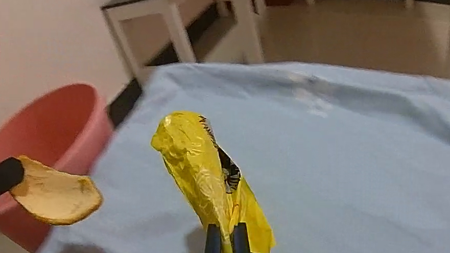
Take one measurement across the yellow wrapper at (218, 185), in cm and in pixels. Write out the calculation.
Physical size ≈ 2.6 cm
Opposite edges: (189, 202), (240, 173)
Size in pixels = √((240 − 189)² + (202 − 173)²) = 59 px
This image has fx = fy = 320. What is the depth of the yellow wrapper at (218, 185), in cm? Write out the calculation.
Depth = focal length × physical size ÷ size in pixels = 320 × 2.6 ÷ 59 = 14.1 cm
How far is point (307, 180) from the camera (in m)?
0.230
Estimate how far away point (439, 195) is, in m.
0.186
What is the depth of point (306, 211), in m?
0.212
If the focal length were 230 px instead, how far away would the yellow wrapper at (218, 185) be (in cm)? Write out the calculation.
Depth = focal length × physical size ÷ size in pixels = 230 × 2.6 ÷ 59 = 10.1 cm
